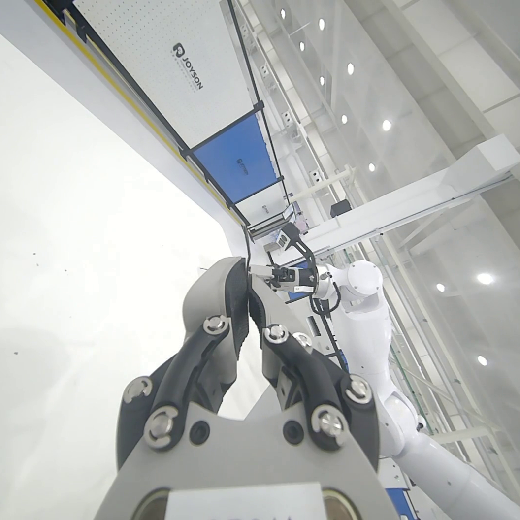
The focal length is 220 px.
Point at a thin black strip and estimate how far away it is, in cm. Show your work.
Pixel: (257, 107)
Edge pixels: (192, 152), (263, 103)
Size in the image = sqrt((263 - 192)**2 + (152 - 103)**2) = 86 px
Real size ~ 89.6 cm
Distance from the camera = focal length * real size / size in the image = 220 * 89.6 / 86 = 229.2 cm
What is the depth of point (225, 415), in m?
0.398
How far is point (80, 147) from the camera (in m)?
0.317
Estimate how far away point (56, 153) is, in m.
0.273
